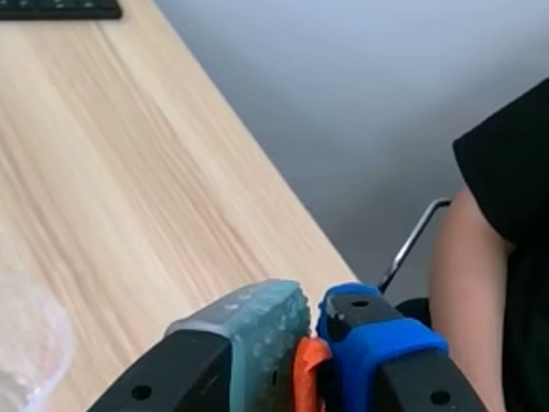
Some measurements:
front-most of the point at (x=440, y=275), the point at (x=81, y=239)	the point at (x=81, y=239)
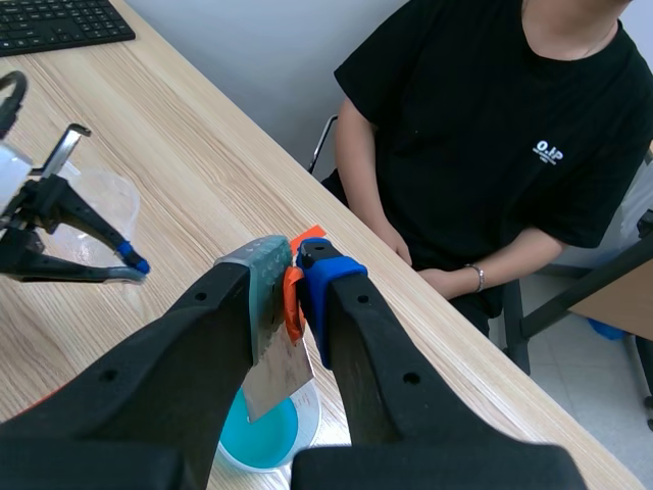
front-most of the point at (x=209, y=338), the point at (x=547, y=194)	the point at (x=209, y=338)
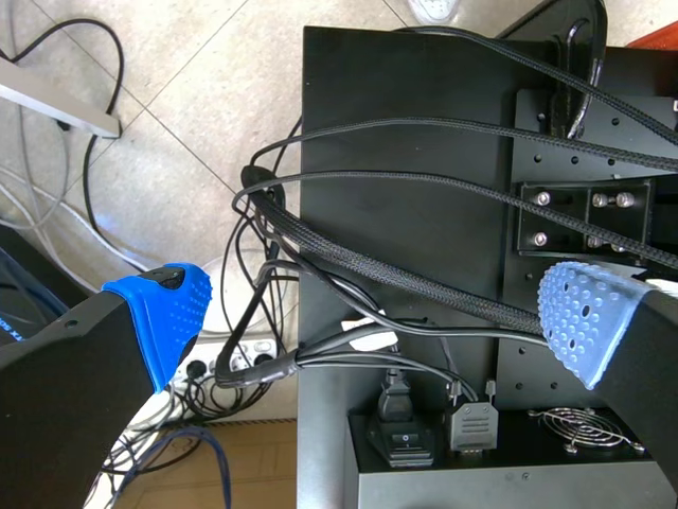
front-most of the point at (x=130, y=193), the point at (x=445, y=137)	the point at (x=445, y=137)
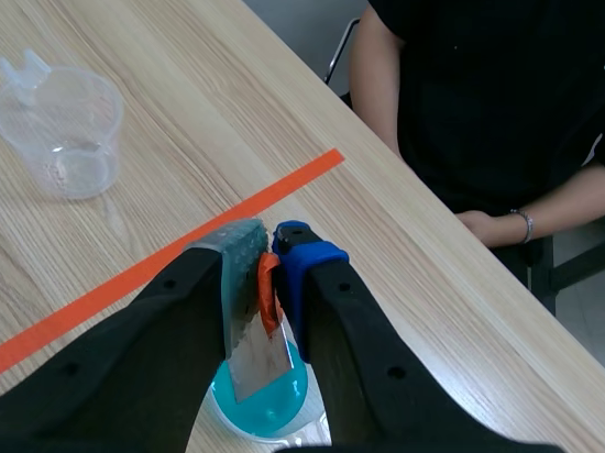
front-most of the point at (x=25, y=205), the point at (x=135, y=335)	the point at (x=135, y=335)
